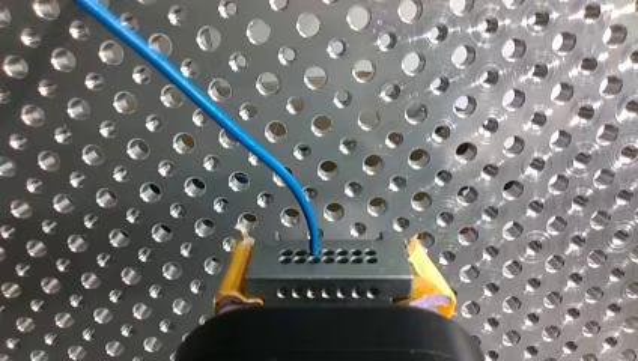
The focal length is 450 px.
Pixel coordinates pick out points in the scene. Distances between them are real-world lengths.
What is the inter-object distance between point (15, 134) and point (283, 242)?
14.4cm

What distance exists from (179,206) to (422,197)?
0.112m

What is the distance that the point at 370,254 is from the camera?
12.1 centimetres

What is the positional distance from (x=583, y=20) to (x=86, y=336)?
269mm

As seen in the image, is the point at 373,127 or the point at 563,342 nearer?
the point at 373,127

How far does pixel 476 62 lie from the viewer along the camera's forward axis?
18.5cm

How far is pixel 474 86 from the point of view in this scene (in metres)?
0.188

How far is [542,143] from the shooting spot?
197 mm

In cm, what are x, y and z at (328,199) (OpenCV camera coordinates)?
(0.4, 0.3, 20.5)

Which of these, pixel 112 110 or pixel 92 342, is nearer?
pixel 112 110

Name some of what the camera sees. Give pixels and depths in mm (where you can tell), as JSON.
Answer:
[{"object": "perforated table", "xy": [527, 151], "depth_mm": 198}, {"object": "blue cable", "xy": [196, 97]}, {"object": "black connector", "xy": [328, 274], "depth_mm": 111}]

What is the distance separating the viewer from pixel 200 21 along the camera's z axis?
7.06 inches

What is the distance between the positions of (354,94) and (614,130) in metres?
0.113

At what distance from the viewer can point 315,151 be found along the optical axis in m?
0.198

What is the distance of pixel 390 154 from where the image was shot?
198 mm

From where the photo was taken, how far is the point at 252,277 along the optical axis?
11.1cm

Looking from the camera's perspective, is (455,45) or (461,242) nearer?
(455,45)

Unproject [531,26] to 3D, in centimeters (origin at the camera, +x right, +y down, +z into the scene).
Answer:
(8.4, -6.6, 18.1)
